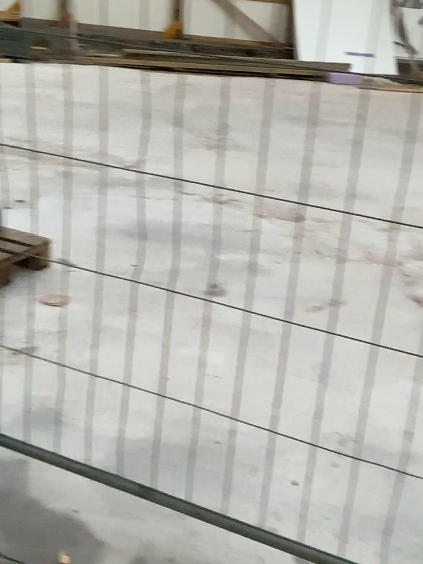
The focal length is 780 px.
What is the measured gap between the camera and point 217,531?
7.29 ft

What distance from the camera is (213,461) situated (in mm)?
2571

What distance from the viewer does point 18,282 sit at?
389 centimetres

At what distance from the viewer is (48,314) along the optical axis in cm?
355

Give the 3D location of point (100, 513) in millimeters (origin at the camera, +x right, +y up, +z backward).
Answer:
(-318, -661, -2263)

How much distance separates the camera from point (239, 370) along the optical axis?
3.15 m

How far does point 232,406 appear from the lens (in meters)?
2.88

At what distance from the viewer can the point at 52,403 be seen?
111 inches

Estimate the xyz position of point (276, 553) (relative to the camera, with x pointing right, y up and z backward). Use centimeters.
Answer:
(18, -75, -217)

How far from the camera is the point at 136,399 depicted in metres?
2.89

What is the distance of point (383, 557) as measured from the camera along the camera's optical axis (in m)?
2.20
